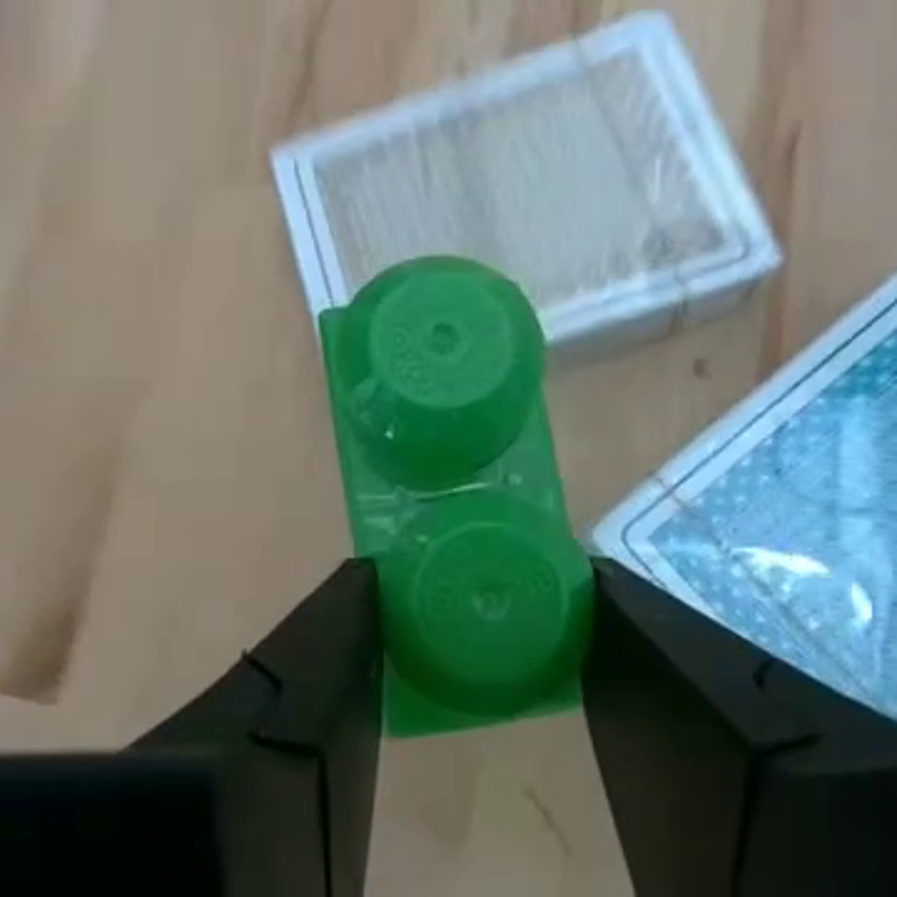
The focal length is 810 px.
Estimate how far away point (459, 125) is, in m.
0.172
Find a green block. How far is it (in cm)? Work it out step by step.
Pixel: (434, 337)
Edges: (418, 259), (501, 718)
Apparent size = √((501 - 418)² + (718 - 259)²) = 466 px
Physical size ≈ 5.7 cm
Depth = focal length × physical size / apparent size = 810 × 5.7 / 466 = 9.9 cm
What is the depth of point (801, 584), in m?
0.134
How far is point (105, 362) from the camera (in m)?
0.193
